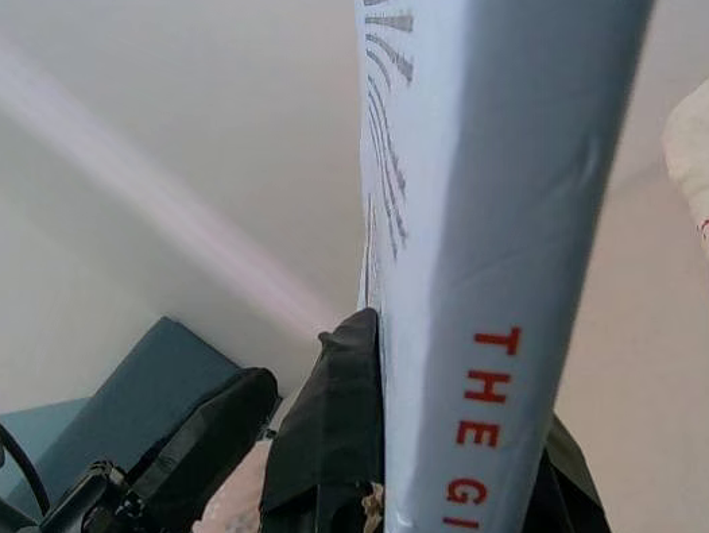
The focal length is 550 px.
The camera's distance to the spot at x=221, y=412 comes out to 23 cm.
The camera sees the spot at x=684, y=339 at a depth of 57 cm.
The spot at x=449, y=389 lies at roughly 6 cm from the camera.
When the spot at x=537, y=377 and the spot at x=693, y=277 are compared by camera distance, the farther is the spot at x=693, y=277.
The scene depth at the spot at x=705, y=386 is 51 cm.
